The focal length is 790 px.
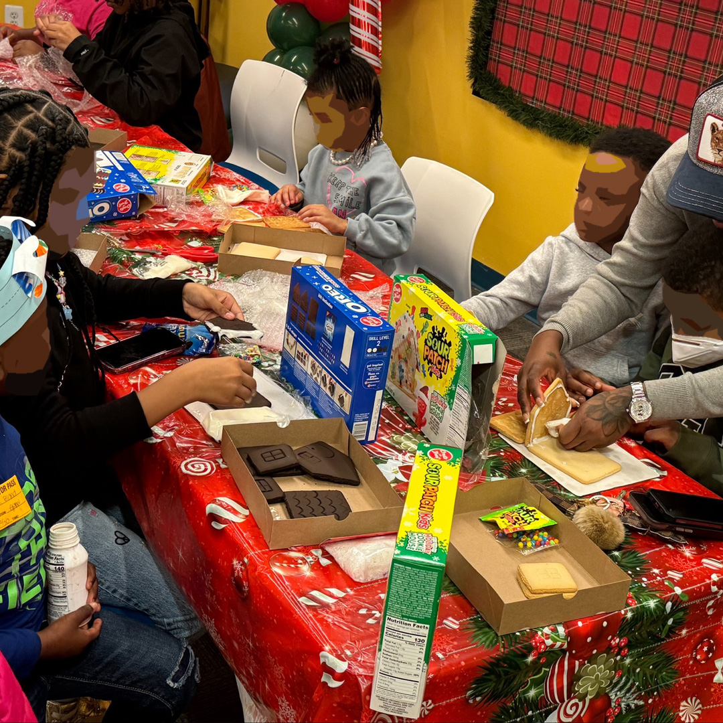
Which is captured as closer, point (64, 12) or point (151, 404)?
point (151, 404)

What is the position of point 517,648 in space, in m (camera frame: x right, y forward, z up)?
(0.22, 1.09, -0.40)

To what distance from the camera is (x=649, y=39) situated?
11.8 feet

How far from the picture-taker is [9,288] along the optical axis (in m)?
1.10

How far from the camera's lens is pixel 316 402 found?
1563 mm

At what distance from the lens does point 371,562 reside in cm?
117

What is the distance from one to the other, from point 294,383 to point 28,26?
5.31 meters

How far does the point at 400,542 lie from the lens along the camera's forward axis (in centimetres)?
91

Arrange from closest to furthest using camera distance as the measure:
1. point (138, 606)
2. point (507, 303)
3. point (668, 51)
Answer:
point (138, 606)
point (507, 303)
point (668, 51)

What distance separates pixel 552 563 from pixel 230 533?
19.6 inches

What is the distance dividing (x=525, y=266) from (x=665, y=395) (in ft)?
2.47

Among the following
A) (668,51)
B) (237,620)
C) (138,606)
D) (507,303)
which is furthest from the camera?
(668,51)

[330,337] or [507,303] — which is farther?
[507,303]

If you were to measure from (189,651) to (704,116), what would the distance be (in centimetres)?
139

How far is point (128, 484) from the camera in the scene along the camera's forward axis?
1605 millimetres

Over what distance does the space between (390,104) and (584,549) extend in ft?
14.3

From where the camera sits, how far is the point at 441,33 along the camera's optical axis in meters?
4.55

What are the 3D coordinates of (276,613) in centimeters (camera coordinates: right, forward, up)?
(-12, 113, -36)

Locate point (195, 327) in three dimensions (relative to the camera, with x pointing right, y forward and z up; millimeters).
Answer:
(-373, 1769, 76)

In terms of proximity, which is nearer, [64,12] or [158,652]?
[158,652]

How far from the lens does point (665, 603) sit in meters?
1.21

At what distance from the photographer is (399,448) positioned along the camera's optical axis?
1.52m

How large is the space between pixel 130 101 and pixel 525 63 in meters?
2.08
